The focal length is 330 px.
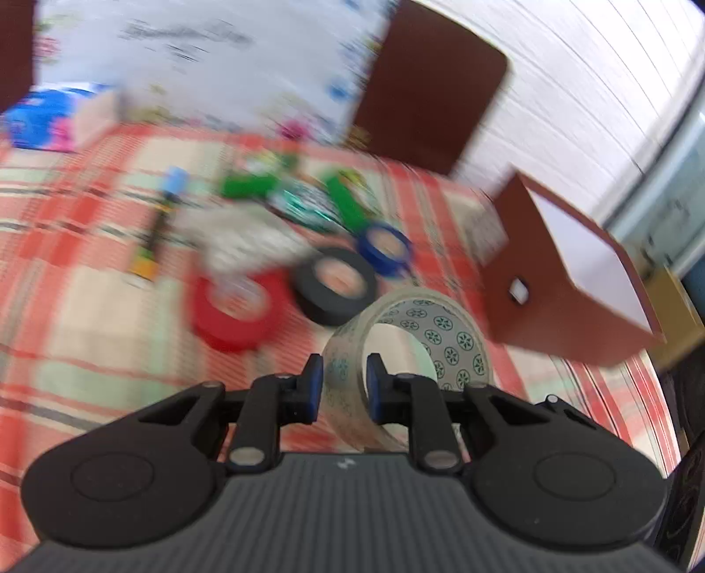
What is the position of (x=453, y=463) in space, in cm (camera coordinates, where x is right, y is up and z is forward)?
(2.2, -3.6, 5.7)

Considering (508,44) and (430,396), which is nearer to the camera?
(430,396)

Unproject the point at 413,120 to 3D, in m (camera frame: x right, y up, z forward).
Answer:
(0.104, 0.243, 0.432)

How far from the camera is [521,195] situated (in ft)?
1.05

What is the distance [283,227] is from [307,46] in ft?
0.85

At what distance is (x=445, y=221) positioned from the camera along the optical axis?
0.43 metres

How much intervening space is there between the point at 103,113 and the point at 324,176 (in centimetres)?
30.4

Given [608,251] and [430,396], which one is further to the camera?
[608,251]

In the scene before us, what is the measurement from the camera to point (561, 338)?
31.0 cm

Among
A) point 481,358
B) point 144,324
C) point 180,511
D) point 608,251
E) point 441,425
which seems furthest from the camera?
point 608,251

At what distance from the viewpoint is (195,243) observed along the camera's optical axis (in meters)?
0.26

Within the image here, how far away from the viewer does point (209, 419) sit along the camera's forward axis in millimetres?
77

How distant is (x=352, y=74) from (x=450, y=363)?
37.8 cm

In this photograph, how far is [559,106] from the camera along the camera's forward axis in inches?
17.20

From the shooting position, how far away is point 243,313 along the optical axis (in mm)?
225

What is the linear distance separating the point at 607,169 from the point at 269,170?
2.520 feet

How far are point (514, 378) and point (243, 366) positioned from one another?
27.5 centimetres

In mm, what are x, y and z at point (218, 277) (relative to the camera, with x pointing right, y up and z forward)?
(-88, 6, 221)

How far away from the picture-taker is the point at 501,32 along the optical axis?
0.34 meters

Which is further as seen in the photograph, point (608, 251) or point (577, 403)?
point (608, 251)

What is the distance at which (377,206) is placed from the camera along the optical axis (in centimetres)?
39.0

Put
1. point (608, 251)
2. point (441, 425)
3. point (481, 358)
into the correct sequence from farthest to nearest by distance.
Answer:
point (608, 251) > point (481, 358) > point (441, 425)
